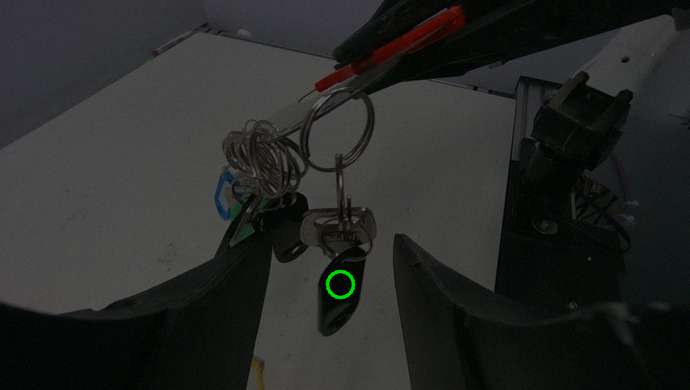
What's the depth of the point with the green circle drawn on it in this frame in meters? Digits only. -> 0.120
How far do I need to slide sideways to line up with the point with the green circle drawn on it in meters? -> right by 0.005
